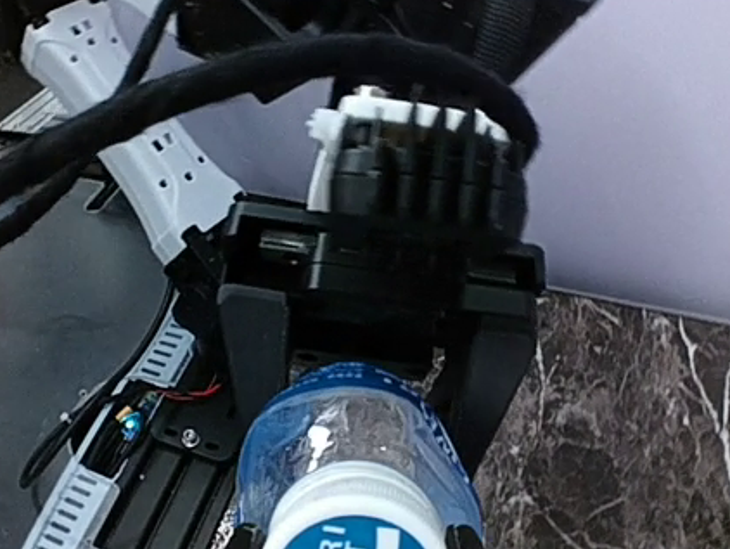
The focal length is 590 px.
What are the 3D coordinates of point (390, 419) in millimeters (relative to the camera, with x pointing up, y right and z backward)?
(-29, 5, -115)

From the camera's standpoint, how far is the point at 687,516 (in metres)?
0.387

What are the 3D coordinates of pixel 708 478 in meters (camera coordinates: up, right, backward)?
(-0.168, 0.280, -0.410)

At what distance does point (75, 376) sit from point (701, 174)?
0.590m

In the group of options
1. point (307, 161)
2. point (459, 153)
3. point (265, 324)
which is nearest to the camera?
point (459, 153)

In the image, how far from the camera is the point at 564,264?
589mm

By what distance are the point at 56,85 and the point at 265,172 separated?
0.300 m

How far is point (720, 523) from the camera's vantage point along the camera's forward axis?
381 millimetres

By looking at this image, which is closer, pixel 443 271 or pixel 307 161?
pixel 443 271

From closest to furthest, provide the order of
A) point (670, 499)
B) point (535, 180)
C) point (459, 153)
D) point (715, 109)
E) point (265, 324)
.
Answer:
point (459, 153) → point (265, 324) → point (670, 499) → point (715, 109) → point (535, 180)

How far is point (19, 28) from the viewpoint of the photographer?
32.8 centimetres

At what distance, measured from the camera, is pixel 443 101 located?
0.100m

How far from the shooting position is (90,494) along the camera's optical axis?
389 millimetres

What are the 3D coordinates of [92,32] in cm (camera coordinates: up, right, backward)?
(16.4, -18.6, -35.2)

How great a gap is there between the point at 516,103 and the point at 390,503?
2.78 inches

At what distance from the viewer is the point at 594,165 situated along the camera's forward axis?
1.674 ft

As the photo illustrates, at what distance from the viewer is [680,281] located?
1.852ft

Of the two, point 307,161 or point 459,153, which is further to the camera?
point 307,161

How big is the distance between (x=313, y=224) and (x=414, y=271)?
3.2 cm

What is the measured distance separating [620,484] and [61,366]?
47.4 cm

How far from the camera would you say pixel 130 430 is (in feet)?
1.408

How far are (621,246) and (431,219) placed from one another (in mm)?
524
